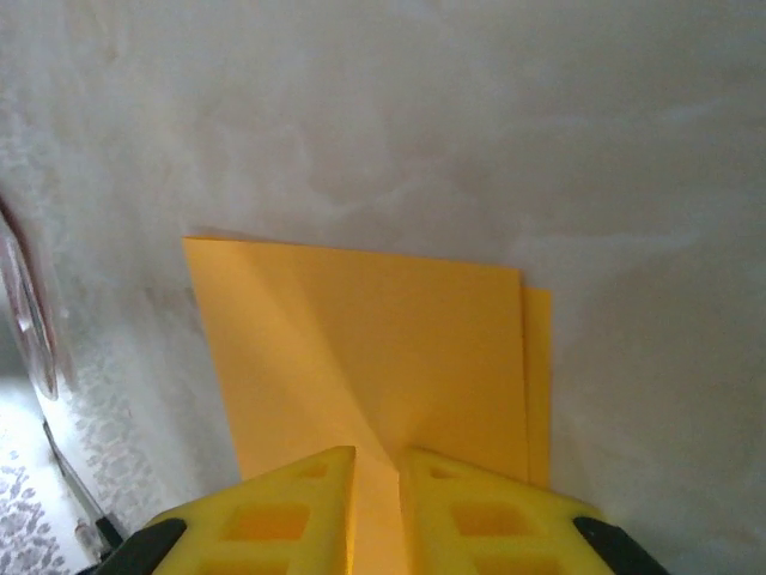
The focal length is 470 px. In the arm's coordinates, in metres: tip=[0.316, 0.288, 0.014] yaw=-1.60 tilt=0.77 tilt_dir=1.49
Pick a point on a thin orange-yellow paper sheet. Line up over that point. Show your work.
Thin orange-yellow paper sheet: at (381, 353)
Where the gripper would land: (396, 463)
Gap right in the image ≈ -0.004 m
Gap up in the image ≈ 0.024 m
Image right, in the arm's axes = (cos(yaw), sin(yaw)) = (cos(-1.60), sin(-1.60)) = (-0.029, -1.000)
Image up, in the arm's axes = (-sin(yaw), cos(yaw)) = (1.000, -0.029)
Move = gap right * image right + gap up * image up = -0.004 * (-0.029, -1.000) + 0.024 * (1.000, -0.029) = (0.024, 0.003) m
Target = tip + move = (0.316, 0.288) + (0.024, 0.003) = (0.340, 0.291) m
Distance to move = sqrt(0.024^2 + 0.003^2) = 0.024 m
Lined up before moving (within 0.02 m)? 0.024 >= 0.02, so no
